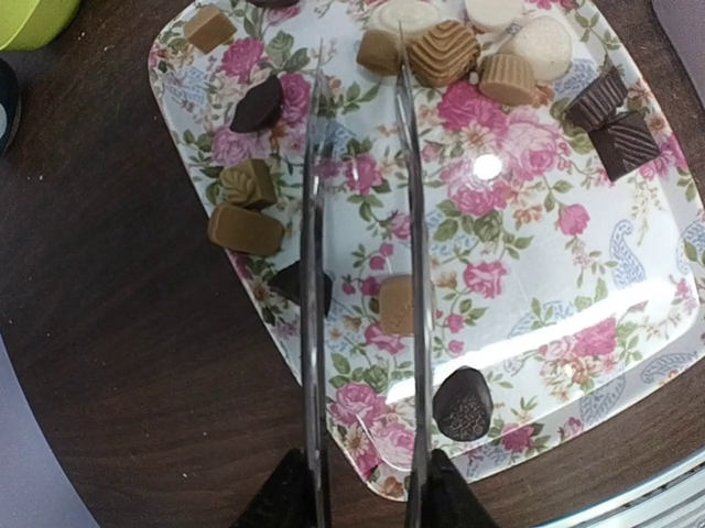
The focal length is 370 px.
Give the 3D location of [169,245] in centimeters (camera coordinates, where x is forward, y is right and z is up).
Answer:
(19.8, -11.3, 1.7)

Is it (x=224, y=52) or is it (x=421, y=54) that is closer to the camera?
(x=421, y=54)

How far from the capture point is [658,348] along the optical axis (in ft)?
0.486

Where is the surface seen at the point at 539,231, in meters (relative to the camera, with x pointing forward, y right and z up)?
(0.153, 0.079, 0.019)

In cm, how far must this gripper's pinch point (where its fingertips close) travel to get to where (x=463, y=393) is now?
8.0

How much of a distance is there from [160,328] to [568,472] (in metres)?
0.263

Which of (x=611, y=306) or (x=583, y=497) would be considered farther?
(x=583, y=497)

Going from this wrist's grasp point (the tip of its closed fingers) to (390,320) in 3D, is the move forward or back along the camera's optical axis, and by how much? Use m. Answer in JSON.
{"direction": "forward", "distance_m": 0.069}

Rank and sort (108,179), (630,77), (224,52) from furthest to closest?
(108,179) > (224,52) > (630,77)

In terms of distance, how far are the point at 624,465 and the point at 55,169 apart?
0.445m

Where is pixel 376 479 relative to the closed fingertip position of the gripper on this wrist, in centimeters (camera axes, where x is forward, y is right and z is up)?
(8.2, 0.6, -5.4)

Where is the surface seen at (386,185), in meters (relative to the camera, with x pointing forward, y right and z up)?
(0.164, 0.011, 0.040)

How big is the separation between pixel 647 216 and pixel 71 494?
551 millimetres

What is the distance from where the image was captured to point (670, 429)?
157 mm

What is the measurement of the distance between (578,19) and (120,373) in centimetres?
35.3

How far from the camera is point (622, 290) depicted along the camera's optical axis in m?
0.148

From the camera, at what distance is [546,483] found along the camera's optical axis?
176 mm

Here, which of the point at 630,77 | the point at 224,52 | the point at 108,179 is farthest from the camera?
the point at 108,179

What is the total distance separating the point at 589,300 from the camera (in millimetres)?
152

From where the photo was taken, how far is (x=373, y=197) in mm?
165

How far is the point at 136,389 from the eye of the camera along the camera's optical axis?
22.1cm

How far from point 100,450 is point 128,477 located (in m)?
0.035

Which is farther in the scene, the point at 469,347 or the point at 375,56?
the point at 469,347

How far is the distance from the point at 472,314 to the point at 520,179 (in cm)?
6.5

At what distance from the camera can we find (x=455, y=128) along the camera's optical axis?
0.504 ft

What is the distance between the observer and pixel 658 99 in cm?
13.6

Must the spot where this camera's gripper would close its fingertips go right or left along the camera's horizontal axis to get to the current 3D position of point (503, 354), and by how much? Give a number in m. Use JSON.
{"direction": "right", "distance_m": 0.066}
